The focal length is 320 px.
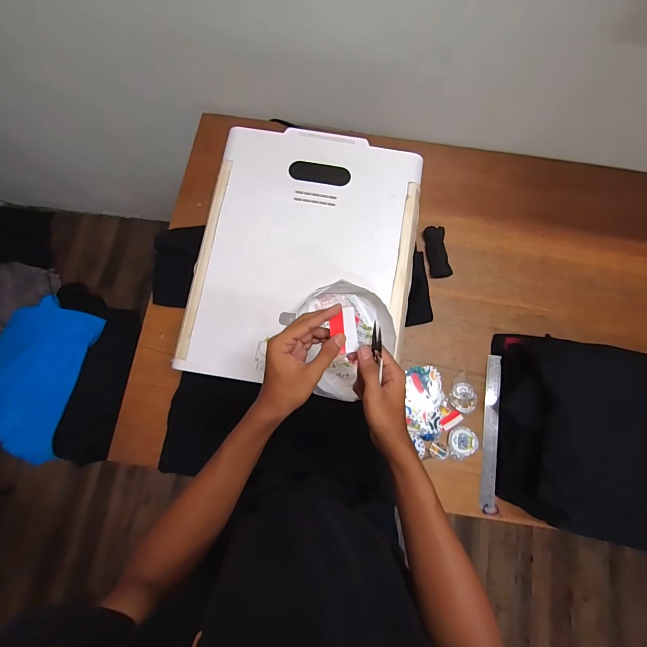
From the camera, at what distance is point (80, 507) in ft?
4.52

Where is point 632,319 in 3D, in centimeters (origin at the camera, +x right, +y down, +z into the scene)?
(76.0, -1.1, 79.5)

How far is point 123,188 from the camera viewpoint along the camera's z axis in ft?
5.42

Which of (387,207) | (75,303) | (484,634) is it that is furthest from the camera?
(75,303)

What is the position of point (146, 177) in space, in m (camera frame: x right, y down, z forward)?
(-0.911, -0.750, 1.659)

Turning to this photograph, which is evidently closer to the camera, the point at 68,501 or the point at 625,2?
the point at 625,2

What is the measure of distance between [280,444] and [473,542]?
1.20 metres

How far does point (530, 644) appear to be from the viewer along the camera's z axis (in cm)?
131.6

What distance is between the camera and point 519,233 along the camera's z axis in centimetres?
82.0

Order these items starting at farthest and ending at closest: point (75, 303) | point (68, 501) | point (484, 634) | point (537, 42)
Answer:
1. point (68, 501)
2. point (75, 303)
3. point (537, 42)
4. point (484, 634)

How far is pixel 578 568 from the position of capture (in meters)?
1.36

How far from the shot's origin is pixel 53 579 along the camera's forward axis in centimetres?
131.8

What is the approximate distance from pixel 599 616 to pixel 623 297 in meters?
1.47

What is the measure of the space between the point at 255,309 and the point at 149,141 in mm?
1486

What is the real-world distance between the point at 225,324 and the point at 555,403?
24.75 inches

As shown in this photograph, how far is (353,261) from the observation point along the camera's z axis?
627 mm

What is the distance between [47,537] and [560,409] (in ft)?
6.31

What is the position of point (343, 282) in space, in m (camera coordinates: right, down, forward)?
(0.034, -0.069, 0.551)

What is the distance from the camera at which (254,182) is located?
2.096 feet

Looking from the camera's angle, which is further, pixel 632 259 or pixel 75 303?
pixel 75 303

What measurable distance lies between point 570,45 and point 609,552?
185.7cm

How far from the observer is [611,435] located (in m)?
0.61

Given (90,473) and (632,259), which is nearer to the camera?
(632,259)
